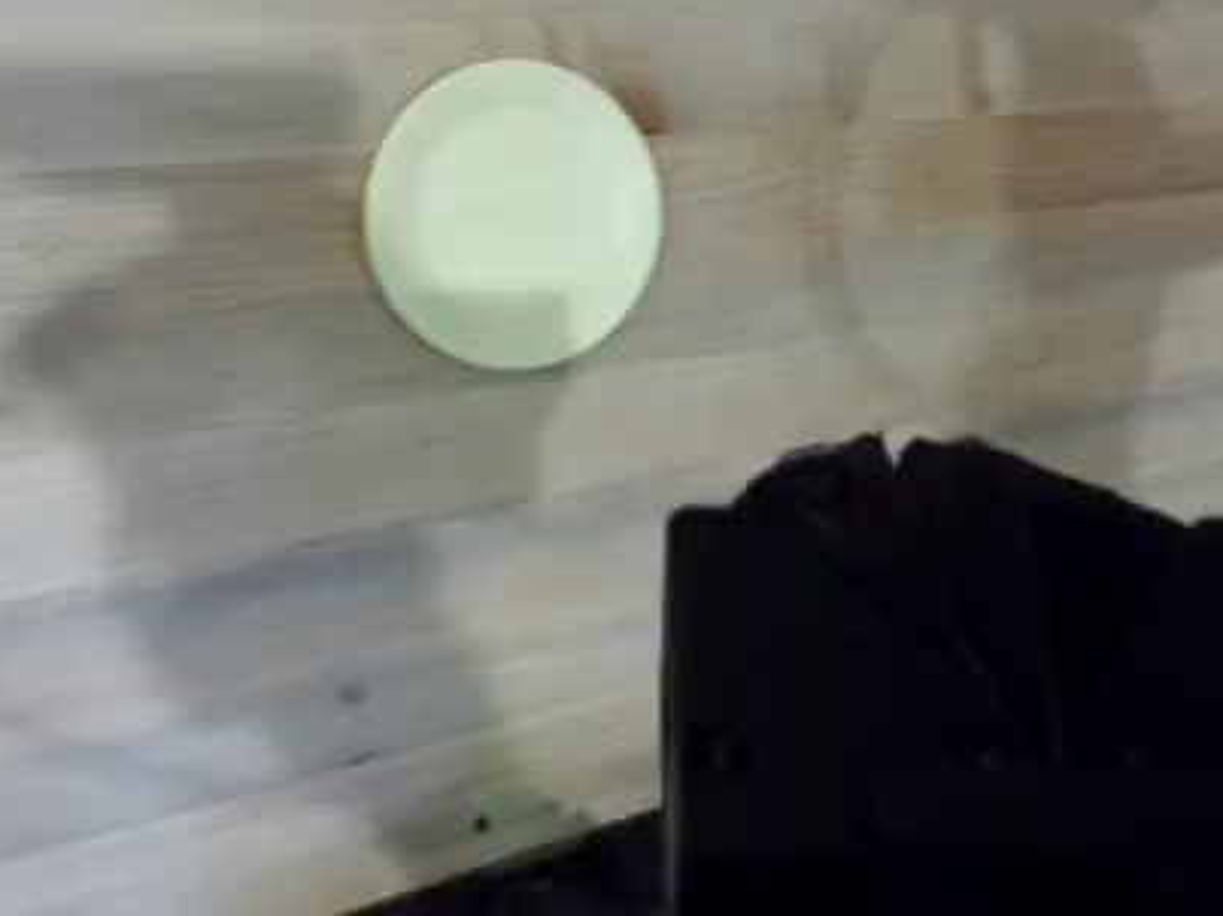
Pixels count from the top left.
The depth of the plate near (511, 189) is 0.418 m.
The plate near (511, 189) is roughly 0.114 m across.
